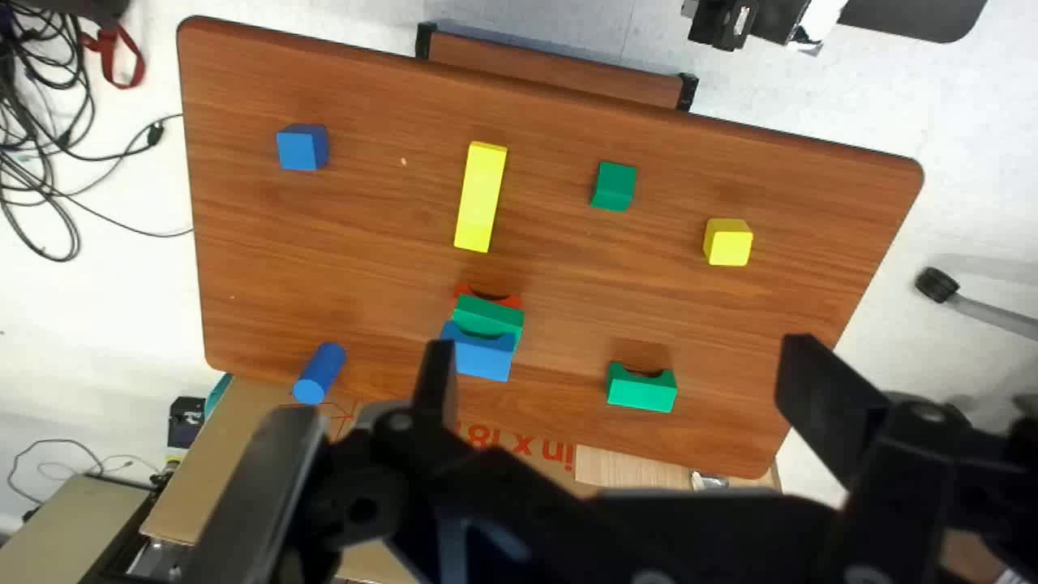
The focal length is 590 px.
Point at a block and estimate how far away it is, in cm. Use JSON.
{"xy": [484, 165], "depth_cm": 46.7}
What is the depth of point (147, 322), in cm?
150.4
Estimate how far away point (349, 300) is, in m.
0.560
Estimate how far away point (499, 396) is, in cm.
59.6
